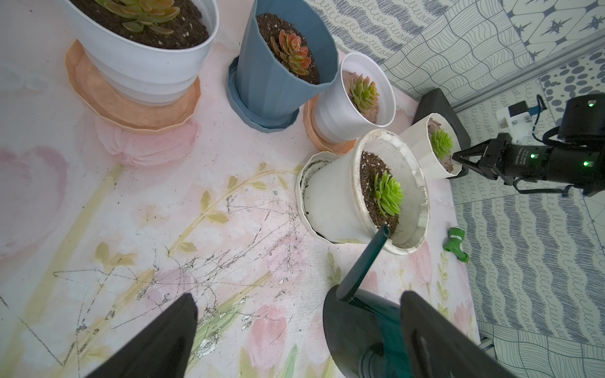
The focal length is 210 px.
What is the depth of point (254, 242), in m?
0.314
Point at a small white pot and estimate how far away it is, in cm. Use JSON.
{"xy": [341, 123], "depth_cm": 35.9}
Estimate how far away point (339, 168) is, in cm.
29.7
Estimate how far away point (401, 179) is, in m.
0.362
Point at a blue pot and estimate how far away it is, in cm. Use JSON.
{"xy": [274, 92], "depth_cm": 29.0}
